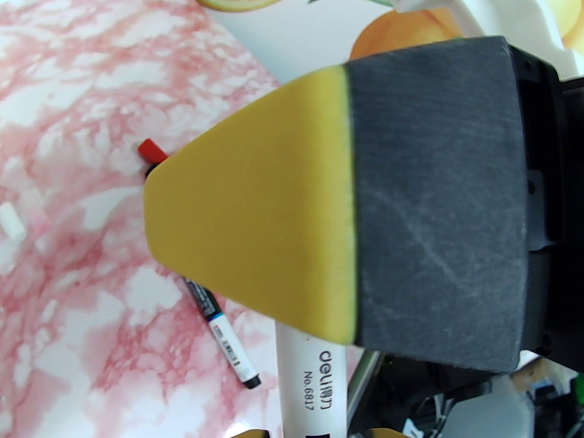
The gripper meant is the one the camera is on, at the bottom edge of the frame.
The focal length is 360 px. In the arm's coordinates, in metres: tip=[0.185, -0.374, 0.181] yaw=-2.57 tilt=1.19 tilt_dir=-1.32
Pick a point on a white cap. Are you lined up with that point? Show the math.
White cap: at (17, 231)
Going straight down, the gripper lands at: (297, 432)
Gap right in the image ≈ -0.133 m
Gap up in the image ≈ 0.115 m
Image right, in the arm's axes = (cos(yaw), sin(yaw)) = (cos(-2.57), sin(-2.57)) = (-0.841, -0.541)
Image up, in the arm's axes = (-sin(yaw), cos(yaw)) = (0.541, -0.841)
Move = gap right × image right + gap up × image up = -0.133 × (-0.841, -0.541) + 0.115 × (0.541, -0.841) = (0.174, -0.025) m
Goal = tip + move = (0.185, -0.374) + (0.174, -0.025) = (0.359, -0.399) m
Length of the move = √(0.174² + (-0.025)²) = 0.176 m
Lined up (within 0.02 m)? 0.176 ≥ 0.02, so no
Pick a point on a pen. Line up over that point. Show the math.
Pen: at (154, 156)
Going straight down, the gripper lands at: (297, 432)
Gap right in the image ≈ -0.051 m
Gap up in the image ≈ 0.244 m
Image right, in the arm's axes = (cos(yaw), sin(yaw)) = (cos(-2.57), sin(-2.57)) = (-0.841, -0.541)
Image up, in the arm's axes = (-sin(yaw), cos(yaw)) = (0.541, -0.841)
Move = gap right × image right + gap up × image up = -0.051 × (-0.841, -0.541) + 0.244 × (0.541, -0.841) = (0.175, -0.178) m
Goal = tip + move = (0.185, -0.374) + (0.175, -0.178) = (0.360, -0.552) m
Length of the move = √(0.175² + (-0.178)²) = 0.250 m
Lined up before moving (within 0.02 m)? 0.250 ≥ 0.02, so no
